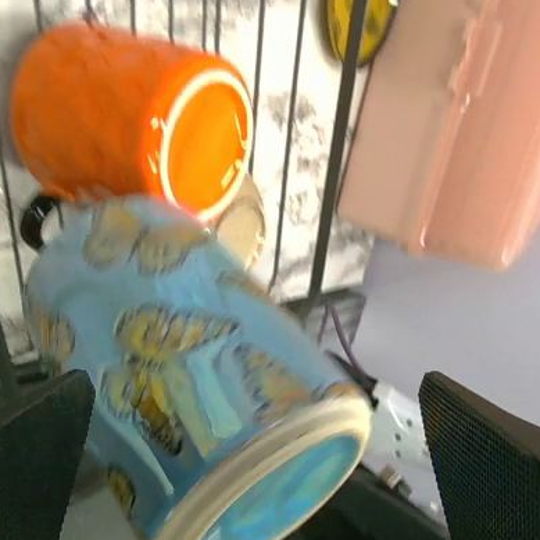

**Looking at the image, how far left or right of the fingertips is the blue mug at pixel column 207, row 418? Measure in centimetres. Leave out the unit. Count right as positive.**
-1.3

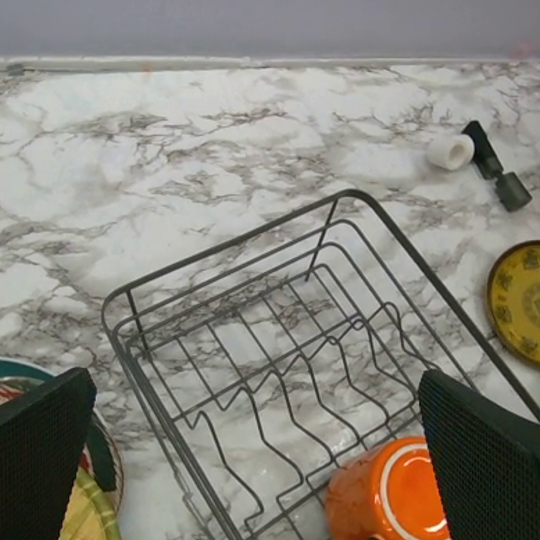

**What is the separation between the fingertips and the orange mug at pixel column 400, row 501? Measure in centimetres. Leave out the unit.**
25.6

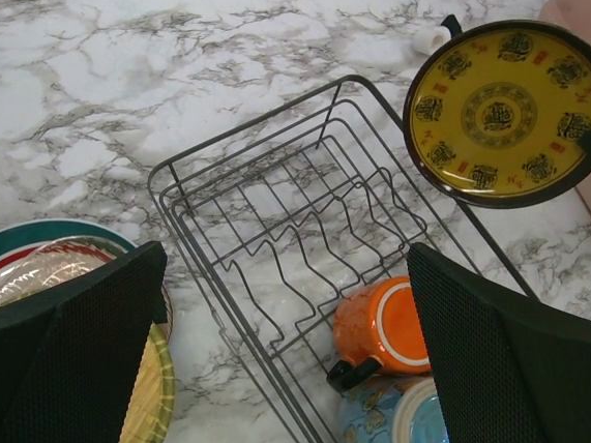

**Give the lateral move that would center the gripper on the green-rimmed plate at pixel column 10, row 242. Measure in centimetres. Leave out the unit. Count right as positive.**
-25.3

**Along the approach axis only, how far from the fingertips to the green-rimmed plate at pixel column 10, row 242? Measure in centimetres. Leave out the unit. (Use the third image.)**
11.8

